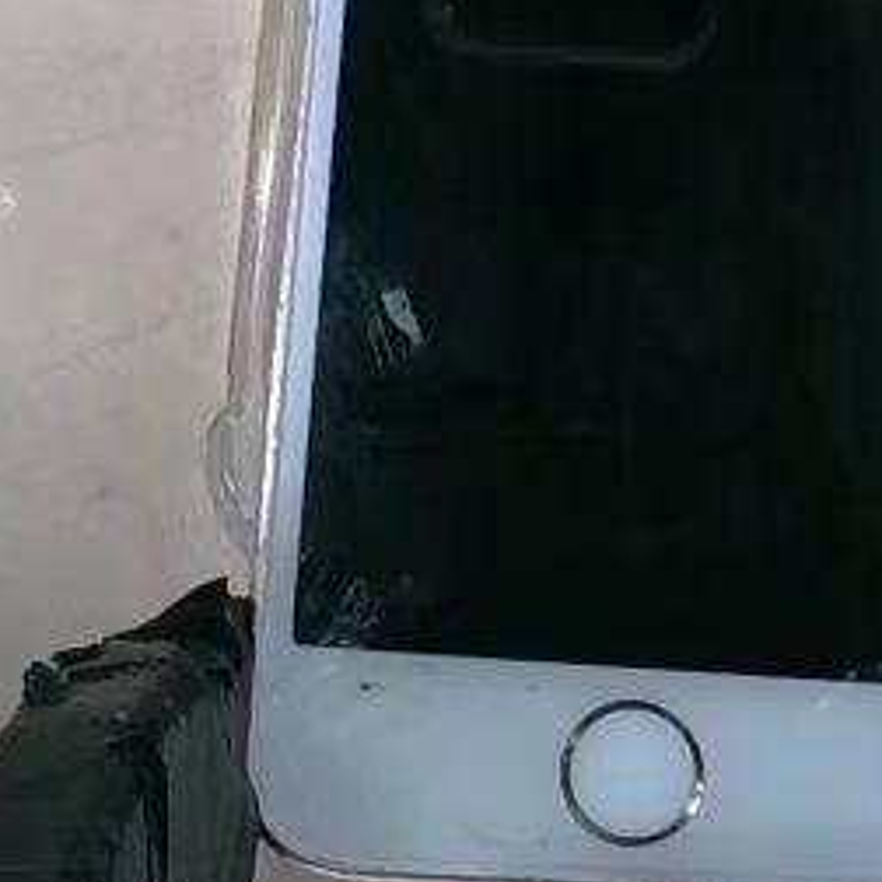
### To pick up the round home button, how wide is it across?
0.010 metres

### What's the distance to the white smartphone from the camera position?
0.100 metres

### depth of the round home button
0.097 metres

